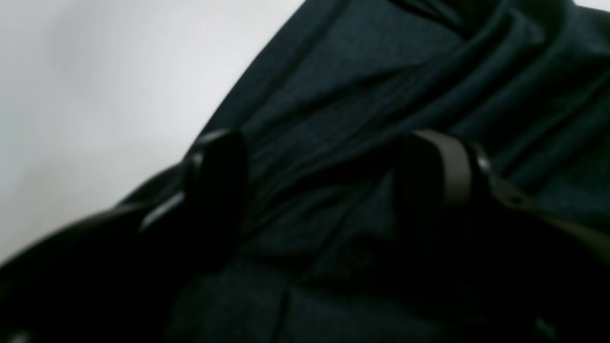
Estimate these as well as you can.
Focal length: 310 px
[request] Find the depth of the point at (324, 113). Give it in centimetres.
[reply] 12.8
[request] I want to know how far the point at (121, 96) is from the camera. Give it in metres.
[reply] 0.146
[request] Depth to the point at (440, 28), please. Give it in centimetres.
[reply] 13.7
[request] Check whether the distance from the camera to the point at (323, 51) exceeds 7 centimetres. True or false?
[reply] True.
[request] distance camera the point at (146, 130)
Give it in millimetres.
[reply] 141
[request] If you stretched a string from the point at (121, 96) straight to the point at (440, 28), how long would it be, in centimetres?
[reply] 14.9
